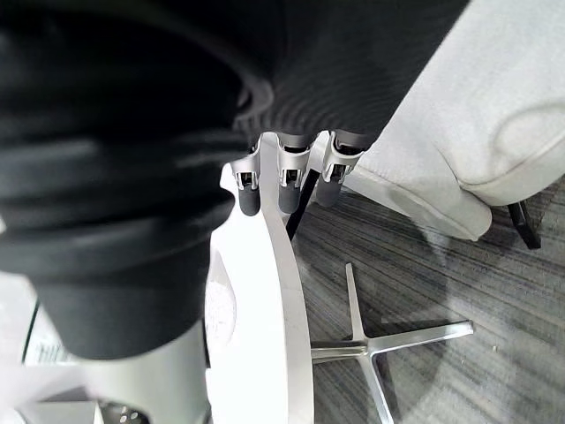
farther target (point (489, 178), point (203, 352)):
point (489, 178)
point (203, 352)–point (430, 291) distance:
68.9 cm
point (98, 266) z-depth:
5.0 cm
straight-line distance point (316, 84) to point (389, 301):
75.0 cm
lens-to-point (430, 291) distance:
63.5 cm
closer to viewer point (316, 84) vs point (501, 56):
point (316, 84)
